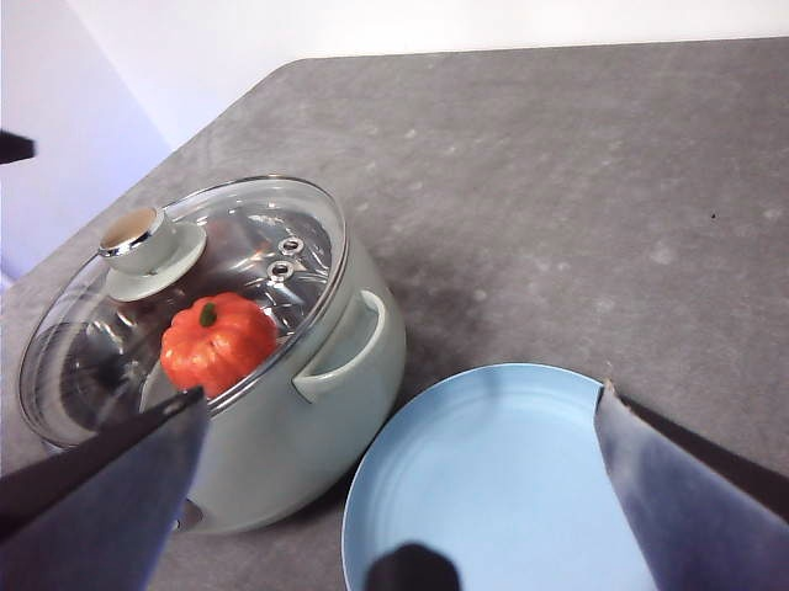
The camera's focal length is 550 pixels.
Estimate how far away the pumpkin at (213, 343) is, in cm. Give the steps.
Physical size: about 7.9 cm
Opposite edges: (166, 376), (261, 310)
Size in the image = sqrt((261 - 166)^2 + (376 - 310)^2) = 116 px
Depth = focal length * physical size / size in the image = 550 * 7.9 / 116 = 37.5 cm
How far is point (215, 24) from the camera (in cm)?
105.7
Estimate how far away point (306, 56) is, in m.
1.004
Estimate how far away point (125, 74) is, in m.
1.359
